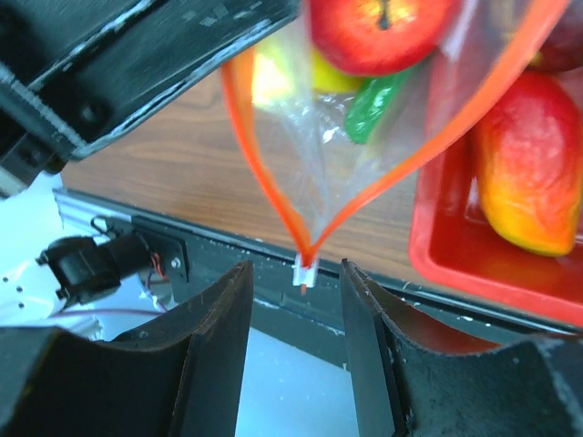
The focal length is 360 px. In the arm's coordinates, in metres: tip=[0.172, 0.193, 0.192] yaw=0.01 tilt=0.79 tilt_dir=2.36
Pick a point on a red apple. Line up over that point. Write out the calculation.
Red apple: at (365, 36)
Going straight down, the gripper lands at: (309, 258)
Error right in the image ≈ 0.009 m
Error up in the image ≈ 0.090 m
Image right, in the arm's axes = (cos(yaw), sin(yaw)) = (cos(0.01), sin(0.01)) = (1.000, 0.010)
Image up, in the arm's axes = (-sin(yaw), cos(yaw)) = (-0.010, 1.000)
Move = error right × image right + error up × image up = 0.009 × (1.000, 0.010) + 0.090 × (-0.010, 1.000) = (0.008, 0.090) m
Goal = tip + move = (0.172, 0.193) + (0.008, 0.090) = (0.180, 0.283) m
Length of the move = √(0.008² + 0.090²) = 0.090 m
Lined up already (within 0.02 m)? 0.090 ≥ 0.02, so no
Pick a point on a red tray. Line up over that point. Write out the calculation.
Red tray: at (456, 250)
Going straight down, the gripper lands at: (309, 258)
Error right in the image ≈ 0.038 m
Error up in the image ≈ -0.030 m, after correcting for the viewing angle (in raw pixels, the point is above the landing spot)
Image right, in the arm's axes = (cos(yaw), sin(yaw)) = (cos(0.01), sin(0.01)) = (1.000, 0.010)
Image up, in the arm's axes = (-sin(yaw), cos(yaw)) = (-0.010, 1.000)
Move = error right × image right + error up × image up = 0.038 × (1.000, 0.010) + (-0.030) × (-0.010, 1.000) = (0.038, -0.030) m
Goal = tip + move = (0.172, 0.193) + (0.038, -0.030) = (0.210, 0.163) m
Length of the move = √(0.038² + (-0.030)²) = 0.048 m
Lined up already (within 0.02 m)? 0.048 ≥ 0.02, so no
